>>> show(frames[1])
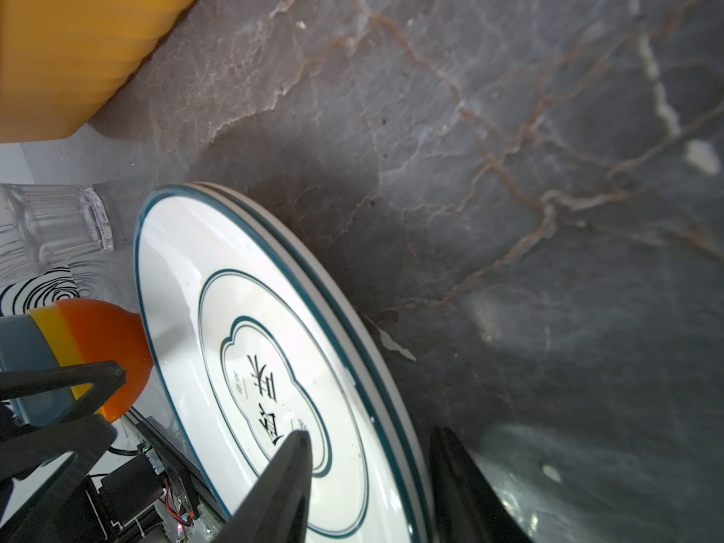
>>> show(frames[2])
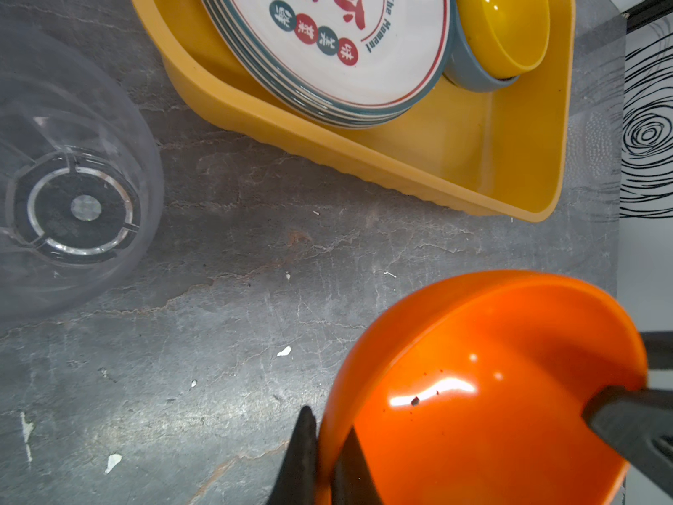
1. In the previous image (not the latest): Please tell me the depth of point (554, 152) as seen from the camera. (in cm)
I'd estimate 6.3 centimetres.
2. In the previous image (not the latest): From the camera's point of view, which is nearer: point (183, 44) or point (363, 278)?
Point (363, 278) is in front.
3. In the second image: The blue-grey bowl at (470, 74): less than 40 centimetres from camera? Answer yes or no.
yes
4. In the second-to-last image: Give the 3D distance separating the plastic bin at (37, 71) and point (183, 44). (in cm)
Estimated: 5.6 centimetres.
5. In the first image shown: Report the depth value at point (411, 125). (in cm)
Depth: 8.1 centimetres.
